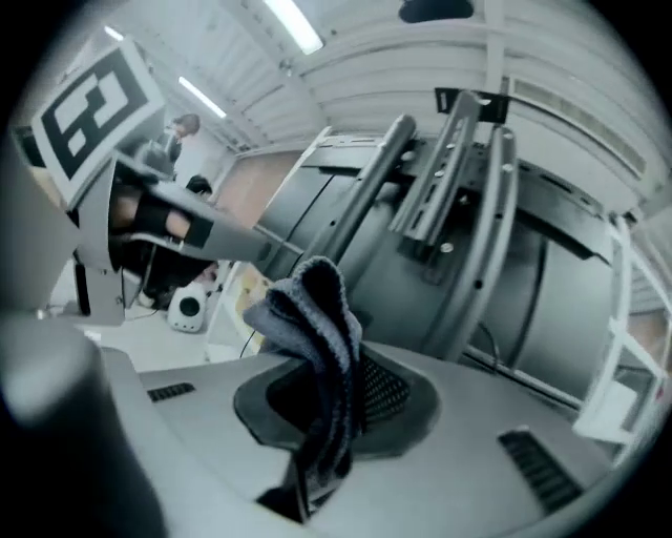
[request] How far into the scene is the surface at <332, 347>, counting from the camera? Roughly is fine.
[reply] 7 cm.
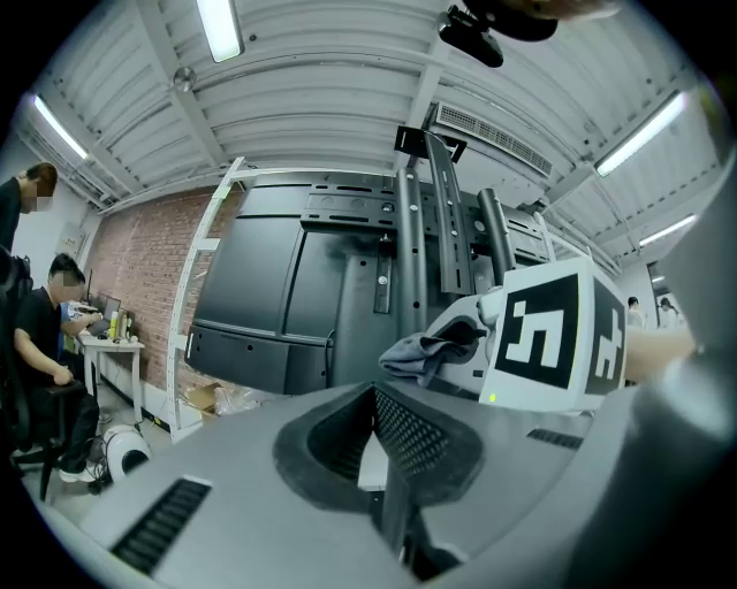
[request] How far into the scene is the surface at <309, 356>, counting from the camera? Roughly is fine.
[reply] 32 cm.
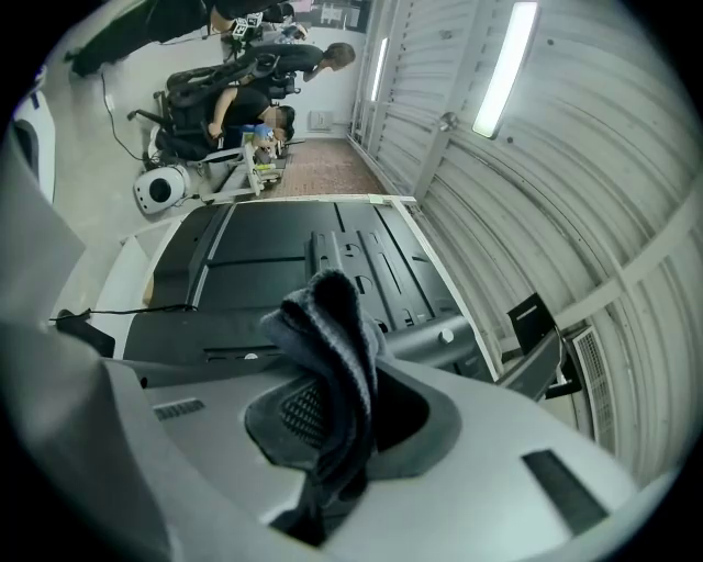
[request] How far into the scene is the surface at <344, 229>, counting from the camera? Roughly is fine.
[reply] 43 cm.
